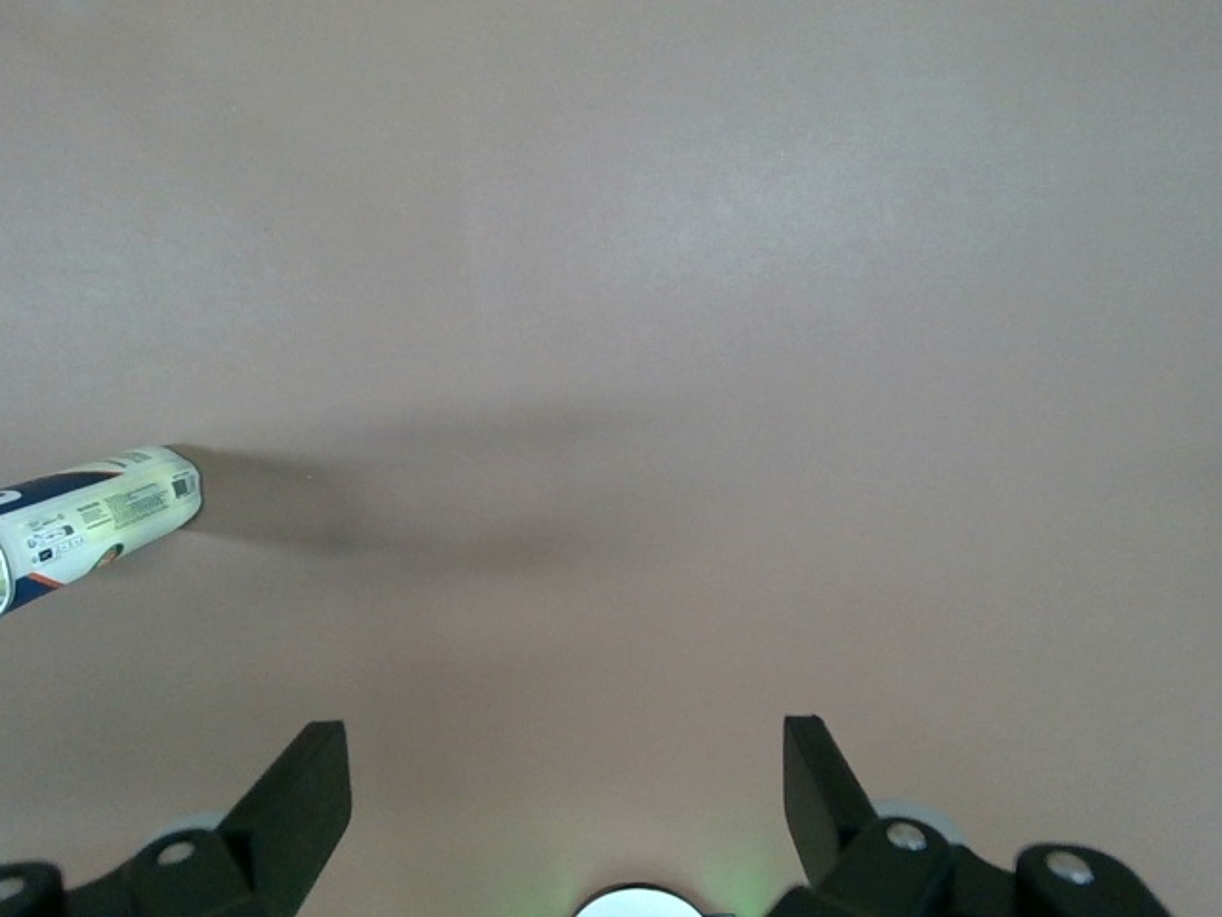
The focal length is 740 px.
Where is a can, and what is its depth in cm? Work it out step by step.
Position in the image: (73, 520)
Endpoints: (67, 470), (108, 562)
Size in the image = sqrt((108 - 67)**2 + (562 - 470)**2) = 101 px
Actual size ~ 7.1 cm
Distance = focal length * actual size / size in the image = 740 * 7.1 / 101 = 52.0 cm
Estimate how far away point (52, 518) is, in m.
0.466
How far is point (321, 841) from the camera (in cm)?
13.3
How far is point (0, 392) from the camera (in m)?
0.611
